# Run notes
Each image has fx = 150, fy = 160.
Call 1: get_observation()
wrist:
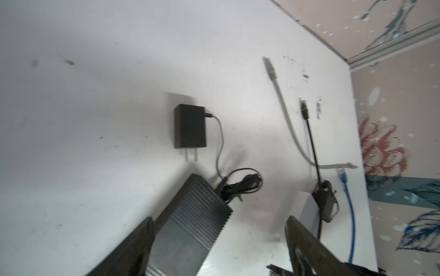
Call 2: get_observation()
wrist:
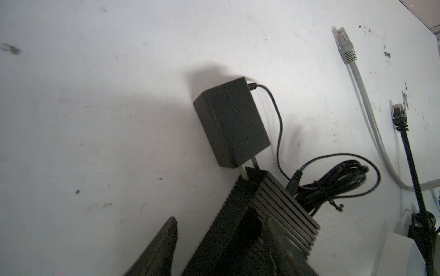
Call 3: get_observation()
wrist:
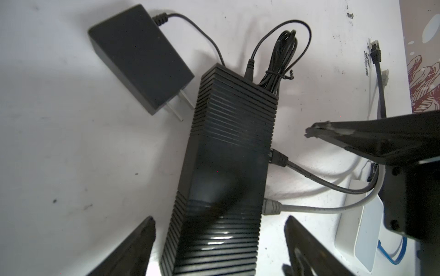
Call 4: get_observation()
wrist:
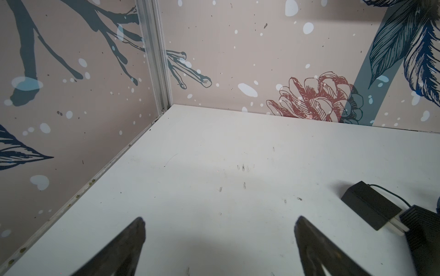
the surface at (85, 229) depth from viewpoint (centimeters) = 19
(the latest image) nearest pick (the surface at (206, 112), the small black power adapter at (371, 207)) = small black power adapter at (371, 207)
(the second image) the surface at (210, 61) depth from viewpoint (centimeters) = 12
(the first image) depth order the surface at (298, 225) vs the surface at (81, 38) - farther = surface at (81, 38)
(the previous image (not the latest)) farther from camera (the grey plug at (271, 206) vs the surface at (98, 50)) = grey plug at (271, 206)
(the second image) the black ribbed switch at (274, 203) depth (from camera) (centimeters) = 10
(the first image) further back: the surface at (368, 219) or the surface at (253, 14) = surface at (368, 219)
